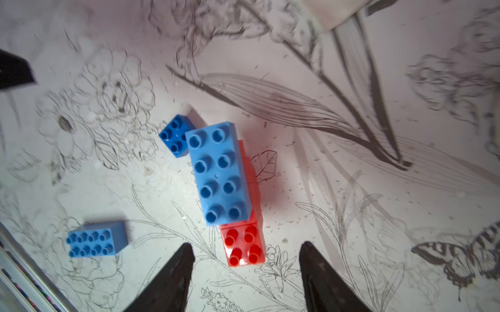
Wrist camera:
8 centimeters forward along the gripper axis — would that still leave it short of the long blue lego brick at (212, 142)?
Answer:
no
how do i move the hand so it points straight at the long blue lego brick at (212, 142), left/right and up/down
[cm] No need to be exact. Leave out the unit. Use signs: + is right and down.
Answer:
-2, -4
